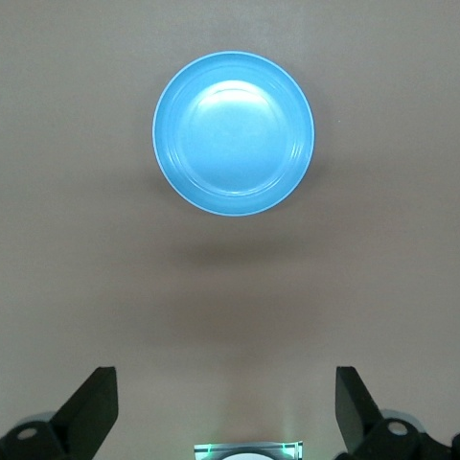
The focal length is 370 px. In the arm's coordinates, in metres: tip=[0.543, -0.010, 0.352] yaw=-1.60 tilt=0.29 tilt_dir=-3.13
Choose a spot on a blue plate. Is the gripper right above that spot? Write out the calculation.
Blue plate: at (234, 124)
Going straight down, the gripper lands at: (239, 183)
Error right in the picture ~ -0.004 m
Error up in the picture ~ 0.076 m
Picture right, in the arm's axes = (cos(yaw), sin(yaw)) = (cos(-1.60), sin(-1.60)) = (-0.029, -1.000)
Picture up, in the arm's axes = (-sin(yaw), cos(yaw)) = (1.000, -0.029)
Move = error right * picture right + error up * picture up = -0.004 * (-0.029, -1.000) + 0.076 * (1.000, -0.029) = (0.076, 0.002) m
New position = tip + move = (0.543, -0.010) + (0.076, 0.002) = (0.619, -0.008) m
Length of the move = sqrt(0.076**2 + 0.002**2) = 0.076 m
Lined up (within 0.02 m)? 0.076 >= 0.02, so no
